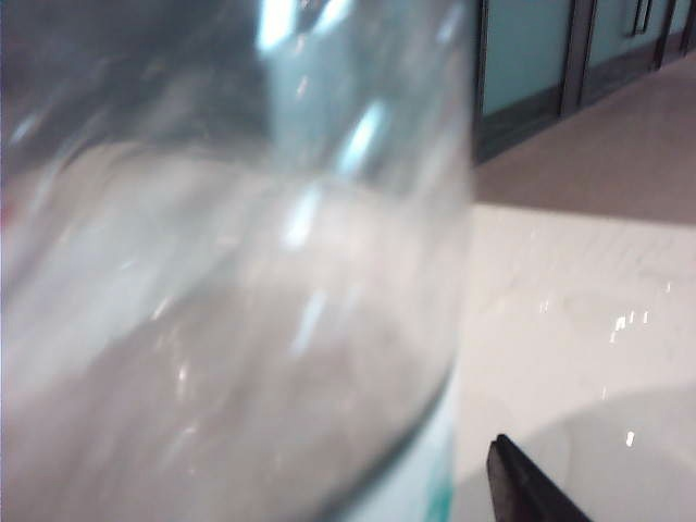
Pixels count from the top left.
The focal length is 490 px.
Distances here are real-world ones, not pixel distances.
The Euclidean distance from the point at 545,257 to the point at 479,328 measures 0.08 m.
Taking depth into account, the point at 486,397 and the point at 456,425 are 0.02 m apart.
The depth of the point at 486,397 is 0.21 m.
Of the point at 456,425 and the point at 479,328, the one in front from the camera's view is the point at 456,425.
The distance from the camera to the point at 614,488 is 0.17 m.
